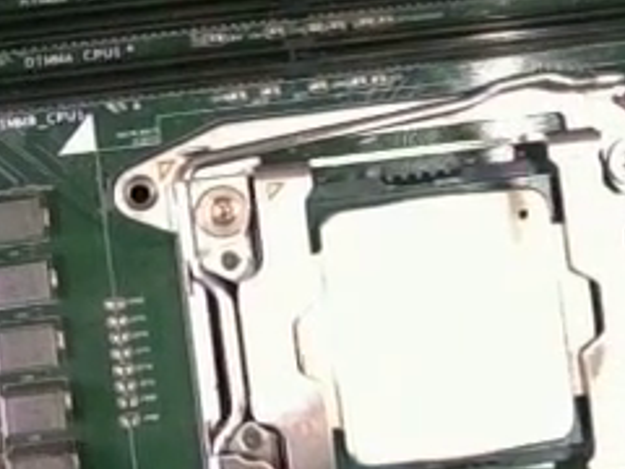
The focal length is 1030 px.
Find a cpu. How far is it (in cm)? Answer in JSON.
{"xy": [454, 324], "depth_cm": 16.7}
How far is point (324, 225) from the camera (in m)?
0.167
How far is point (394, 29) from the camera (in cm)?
17.5
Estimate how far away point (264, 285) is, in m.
0.167
